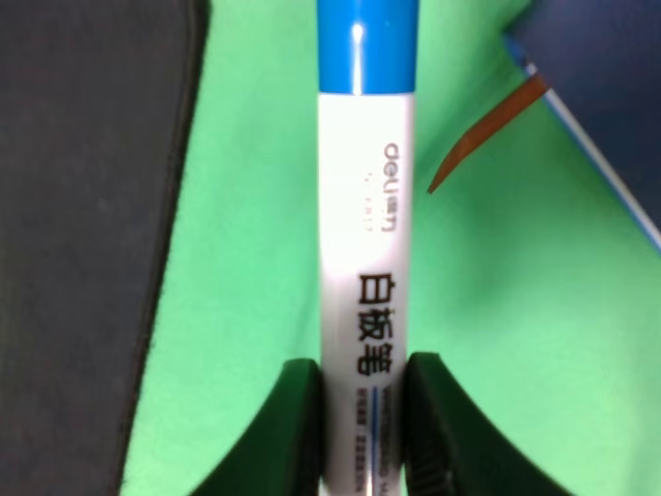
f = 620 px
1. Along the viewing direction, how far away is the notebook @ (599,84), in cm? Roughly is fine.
Depth: 18 cm.
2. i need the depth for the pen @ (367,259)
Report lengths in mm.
Somewhere near 94 mm.
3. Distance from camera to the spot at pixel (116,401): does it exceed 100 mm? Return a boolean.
True
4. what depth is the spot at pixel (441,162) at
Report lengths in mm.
194 mm, roughly.
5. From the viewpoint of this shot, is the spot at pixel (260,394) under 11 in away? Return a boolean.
True
